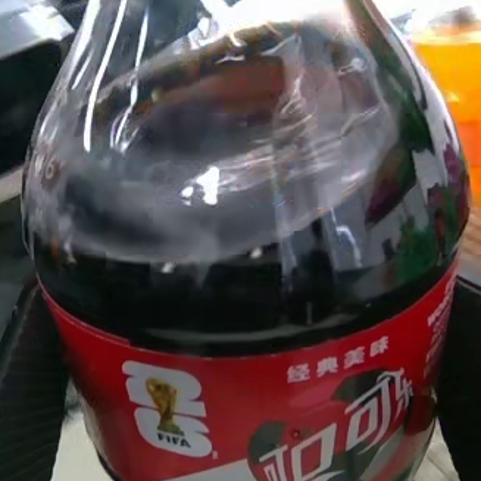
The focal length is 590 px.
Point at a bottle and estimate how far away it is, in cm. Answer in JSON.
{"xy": [261, 252], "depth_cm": 5.8}
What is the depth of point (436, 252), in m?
0.063
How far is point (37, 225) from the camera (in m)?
0.069
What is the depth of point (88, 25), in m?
0.074
